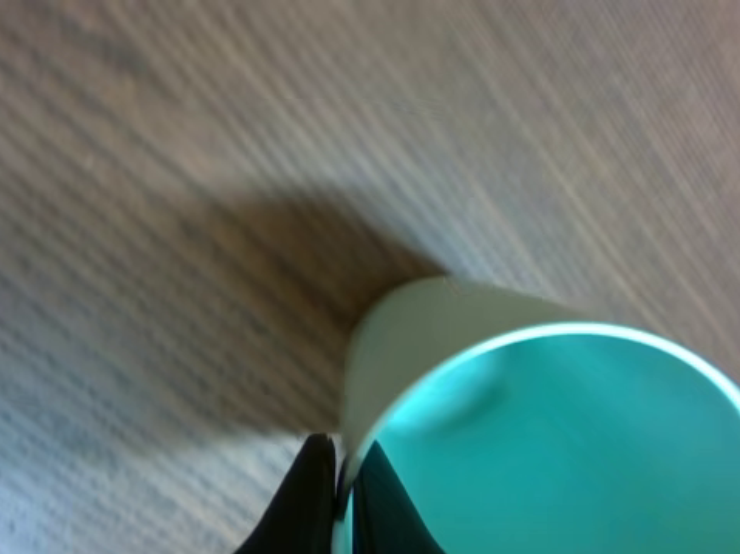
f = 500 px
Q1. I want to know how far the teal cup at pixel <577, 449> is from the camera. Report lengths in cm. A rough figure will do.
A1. 13 cm

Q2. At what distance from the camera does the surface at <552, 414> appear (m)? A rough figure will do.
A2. 0.14 m

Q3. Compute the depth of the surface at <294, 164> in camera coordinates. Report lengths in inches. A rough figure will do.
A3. 6 in

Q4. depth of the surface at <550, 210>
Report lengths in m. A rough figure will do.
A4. 0.18 m

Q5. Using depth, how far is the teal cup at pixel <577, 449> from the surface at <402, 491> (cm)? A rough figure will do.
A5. 8 cm

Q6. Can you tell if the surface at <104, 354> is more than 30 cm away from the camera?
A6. no

